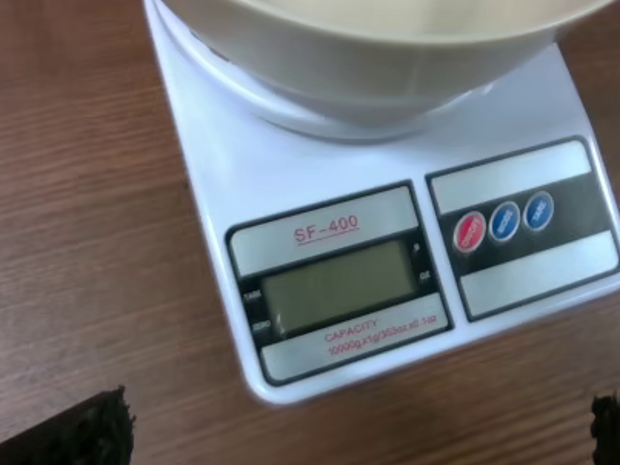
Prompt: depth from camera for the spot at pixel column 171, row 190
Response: 0.198 m.

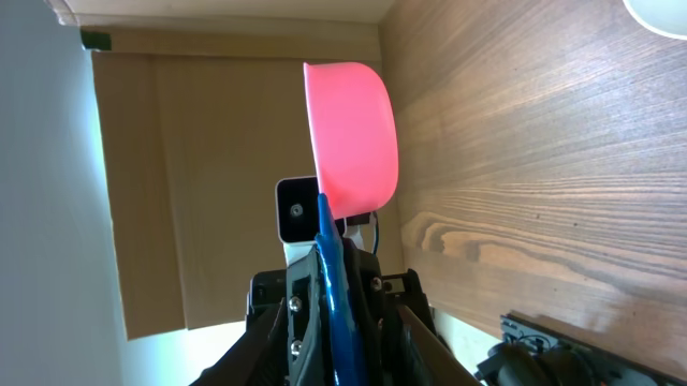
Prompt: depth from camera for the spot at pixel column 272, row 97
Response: 0.937 m.

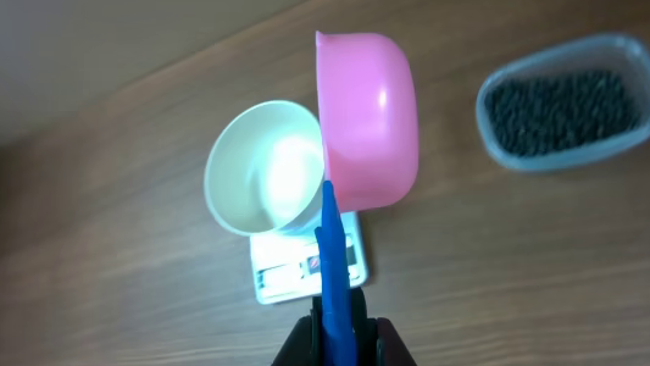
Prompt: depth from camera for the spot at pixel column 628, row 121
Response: 0.375 m.

